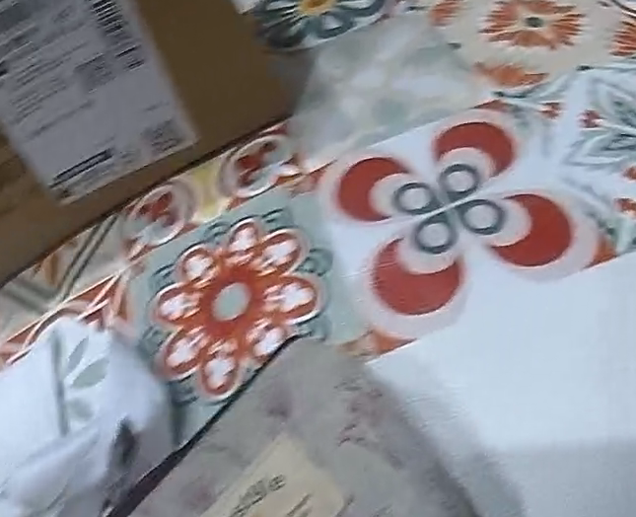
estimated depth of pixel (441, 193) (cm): 23.5
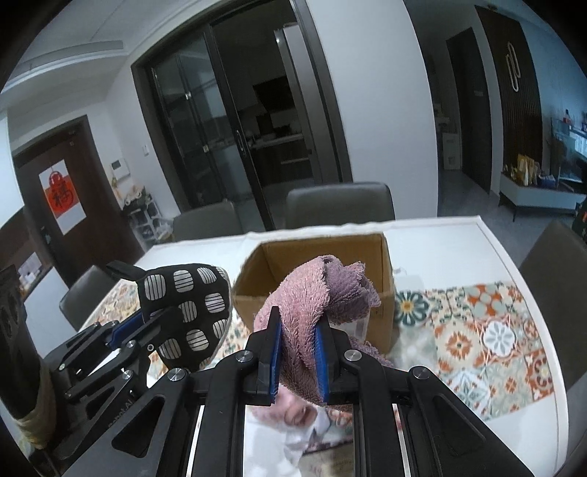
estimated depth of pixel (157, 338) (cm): 11.7
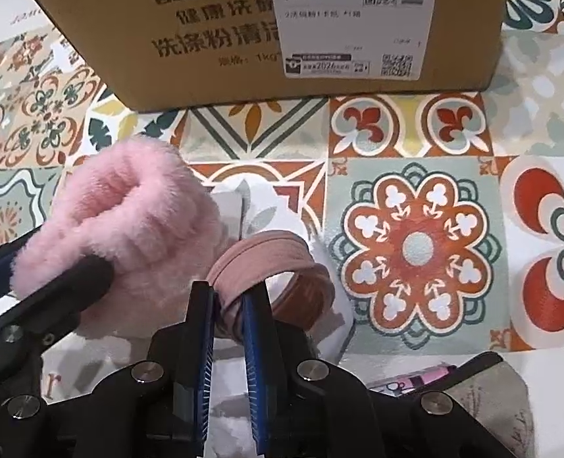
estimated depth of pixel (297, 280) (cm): 14.4
